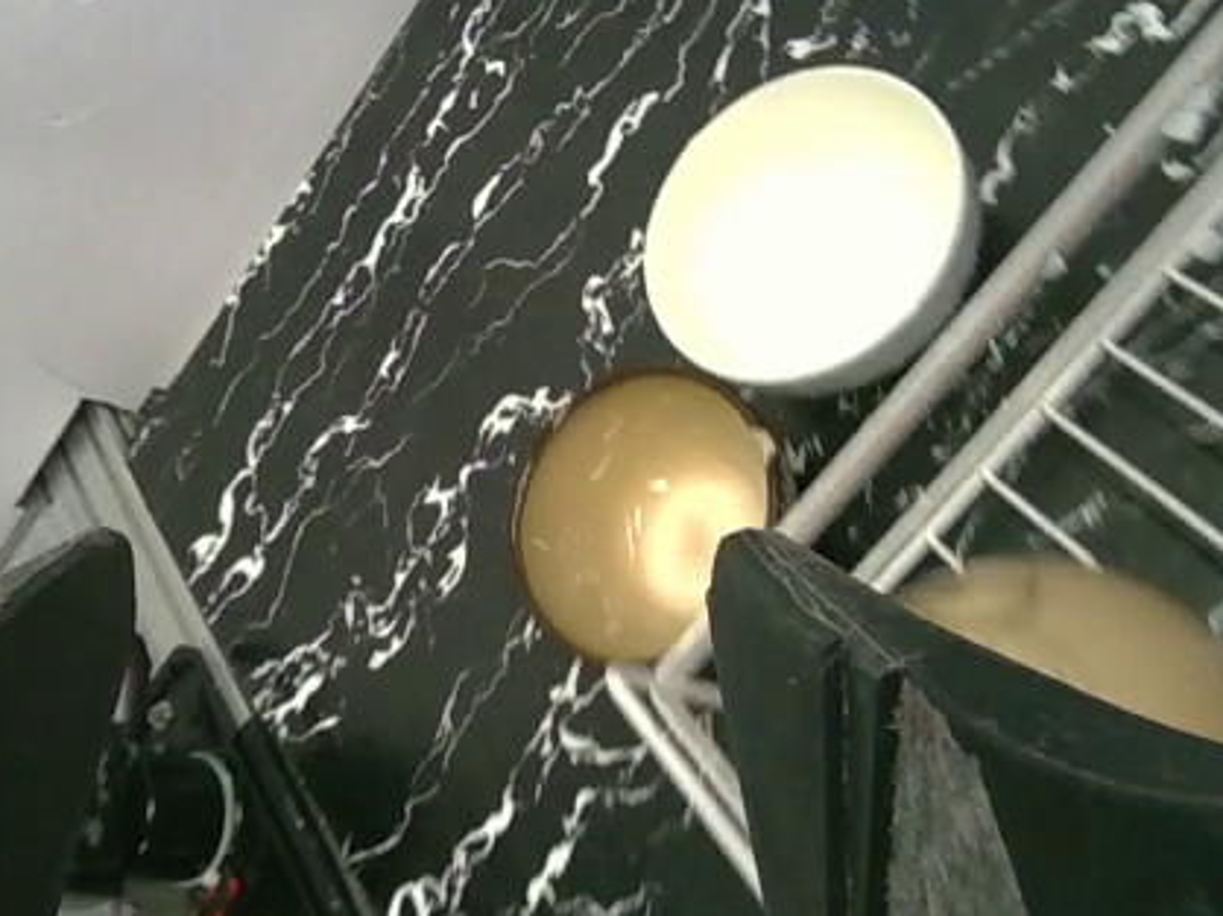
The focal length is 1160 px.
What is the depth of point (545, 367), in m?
0.54
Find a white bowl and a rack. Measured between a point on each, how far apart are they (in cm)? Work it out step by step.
White bowl: at (811, 235), depth ≈ 39.7 cm
Rack: at (1206, 440), depth ≈ 35.5 cm
Gap across the image ≈ 13.2 cm
Depth gap = 39.7 - 35.5 = 4.2 cm
Total distance = sqrt(gap across the image^2 + depth gap^2) = sqrt(13.2^2 + 4.2^2) = 13.9 cm
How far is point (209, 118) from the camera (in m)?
0.71
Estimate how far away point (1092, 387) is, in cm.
38.1
